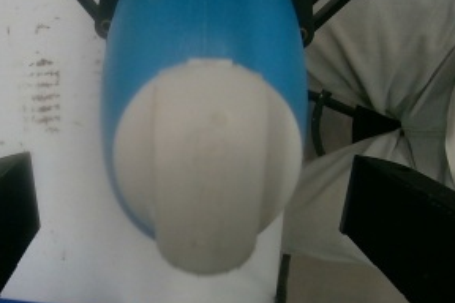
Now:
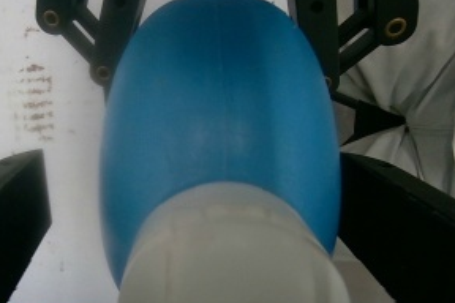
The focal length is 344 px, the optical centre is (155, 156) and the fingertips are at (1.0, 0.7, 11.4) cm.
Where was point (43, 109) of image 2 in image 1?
[50, 102]
